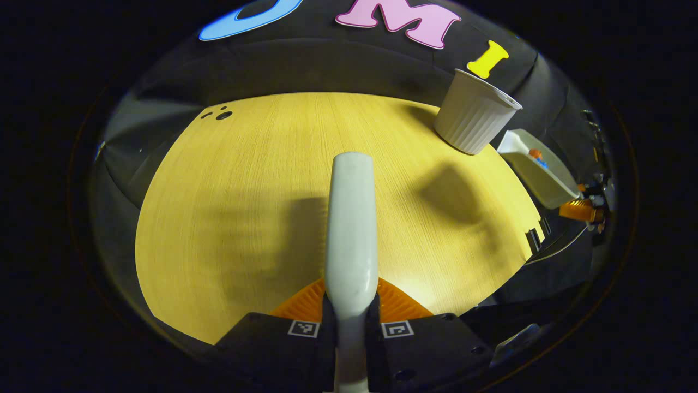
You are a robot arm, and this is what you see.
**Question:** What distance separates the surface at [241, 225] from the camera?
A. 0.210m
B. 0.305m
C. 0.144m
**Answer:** A

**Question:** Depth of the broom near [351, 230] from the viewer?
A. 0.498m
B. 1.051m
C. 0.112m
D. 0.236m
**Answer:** C

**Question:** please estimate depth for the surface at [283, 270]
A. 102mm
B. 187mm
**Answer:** B

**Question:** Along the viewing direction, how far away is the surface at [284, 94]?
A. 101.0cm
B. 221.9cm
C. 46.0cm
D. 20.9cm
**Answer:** C

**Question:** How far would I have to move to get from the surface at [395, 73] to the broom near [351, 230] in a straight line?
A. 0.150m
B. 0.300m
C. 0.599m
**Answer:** C

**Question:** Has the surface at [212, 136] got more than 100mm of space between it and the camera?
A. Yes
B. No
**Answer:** A

